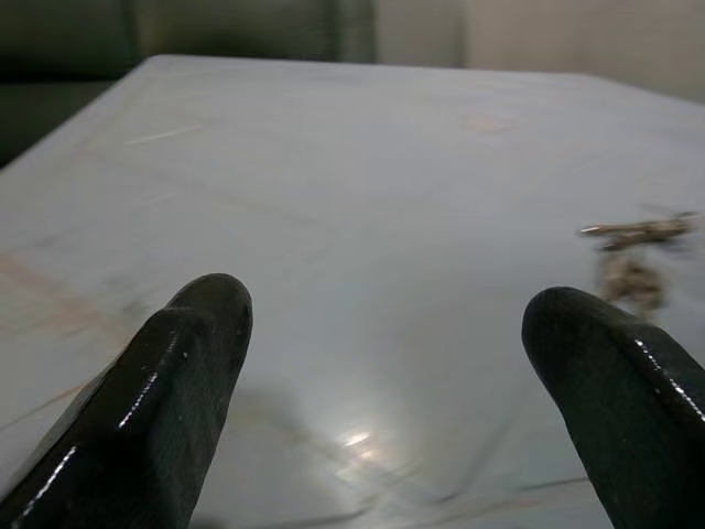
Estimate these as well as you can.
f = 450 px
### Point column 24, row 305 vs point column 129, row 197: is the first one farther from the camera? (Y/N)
N

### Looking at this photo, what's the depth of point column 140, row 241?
21.9cm

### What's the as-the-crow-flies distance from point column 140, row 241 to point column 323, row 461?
15.1cm

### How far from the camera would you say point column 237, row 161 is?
32.7cm

